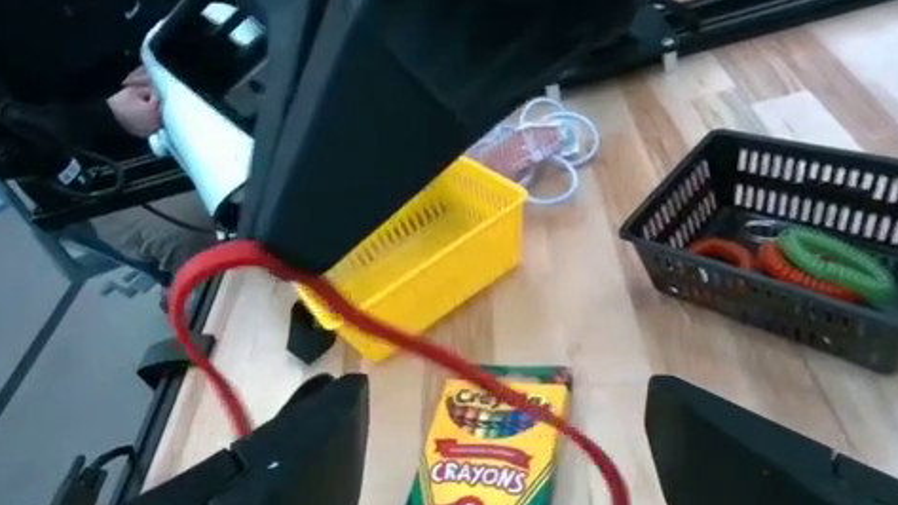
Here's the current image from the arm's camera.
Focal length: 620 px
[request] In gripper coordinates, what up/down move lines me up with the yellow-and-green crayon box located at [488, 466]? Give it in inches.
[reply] 5.5 down
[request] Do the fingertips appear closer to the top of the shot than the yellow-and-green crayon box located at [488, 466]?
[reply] yes
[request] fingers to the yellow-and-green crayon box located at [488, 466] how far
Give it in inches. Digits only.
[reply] 8.7
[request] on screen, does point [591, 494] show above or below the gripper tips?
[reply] below
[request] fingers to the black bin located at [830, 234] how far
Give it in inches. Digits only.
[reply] 13.6
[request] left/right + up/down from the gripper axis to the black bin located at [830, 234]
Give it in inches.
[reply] 8.6 right and 1.6 down
